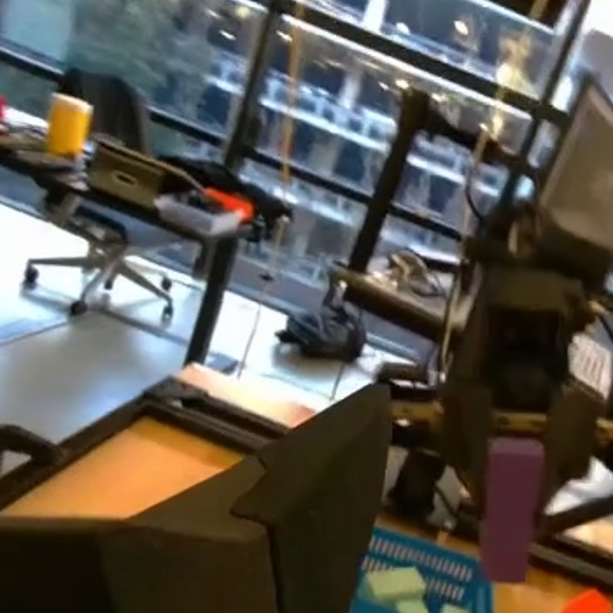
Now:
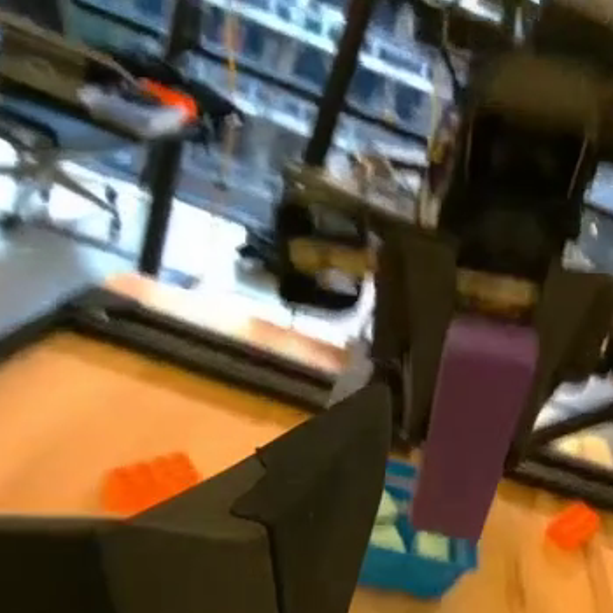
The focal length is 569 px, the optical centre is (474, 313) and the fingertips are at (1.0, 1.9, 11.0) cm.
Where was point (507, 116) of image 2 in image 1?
[511, 309]
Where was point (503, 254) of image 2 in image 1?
[521, 391]
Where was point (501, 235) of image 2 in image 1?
[518, 379]
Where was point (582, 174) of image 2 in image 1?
[563, 339]
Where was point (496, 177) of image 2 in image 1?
[510, 345]
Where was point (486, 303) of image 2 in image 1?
[512, 426]
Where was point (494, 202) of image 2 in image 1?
[511, 359]
